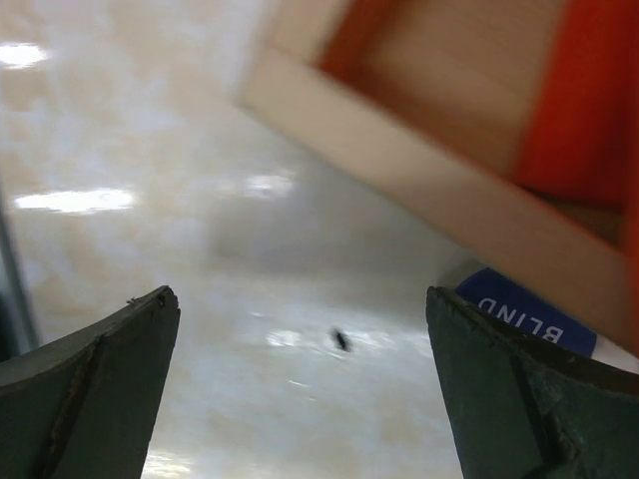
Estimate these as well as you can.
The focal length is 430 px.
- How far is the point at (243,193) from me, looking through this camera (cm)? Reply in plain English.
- It's roughly 16.0 cm from the lens.
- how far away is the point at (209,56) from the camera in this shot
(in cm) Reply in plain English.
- Somewhere near 15.0 cm.
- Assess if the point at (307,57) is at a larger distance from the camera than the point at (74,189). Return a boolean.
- False
